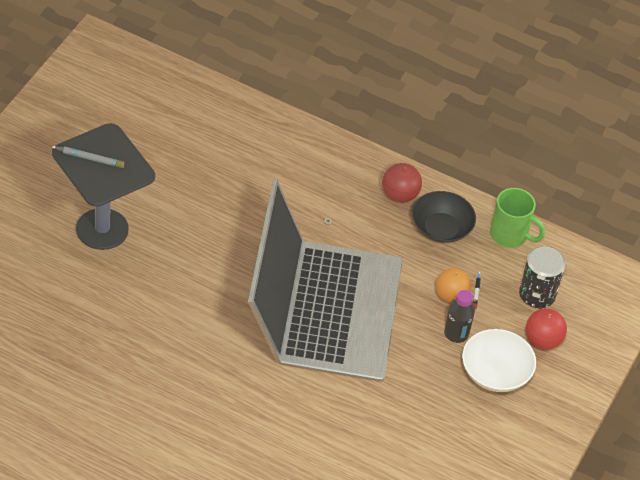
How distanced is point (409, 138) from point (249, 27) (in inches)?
20.99

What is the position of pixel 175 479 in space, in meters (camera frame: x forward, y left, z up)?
(3.977, 0.261, -0.433)

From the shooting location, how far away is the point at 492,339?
4.207 m

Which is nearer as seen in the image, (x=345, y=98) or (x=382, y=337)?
(x=382, y=337)

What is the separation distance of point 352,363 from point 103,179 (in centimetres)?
58.3

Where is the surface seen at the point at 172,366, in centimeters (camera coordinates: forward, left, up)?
(413.3, 27.7, -23.7)

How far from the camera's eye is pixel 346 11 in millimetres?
5708

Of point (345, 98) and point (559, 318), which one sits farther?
point (345, 98)

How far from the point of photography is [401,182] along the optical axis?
14.365 ft

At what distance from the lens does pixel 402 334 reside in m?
4.227

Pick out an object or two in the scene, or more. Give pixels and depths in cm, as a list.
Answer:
- bowl (499, 360): 420.3 cm
- mug (514, 218): 431.4 cm

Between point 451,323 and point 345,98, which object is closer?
point 451,323

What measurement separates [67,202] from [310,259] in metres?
0.497

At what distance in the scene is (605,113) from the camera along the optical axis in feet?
18.250

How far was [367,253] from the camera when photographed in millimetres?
4329

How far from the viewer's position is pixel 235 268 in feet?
14.081

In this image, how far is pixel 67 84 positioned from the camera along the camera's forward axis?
14.945ft

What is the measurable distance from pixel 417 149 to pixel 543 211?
1.150 ft
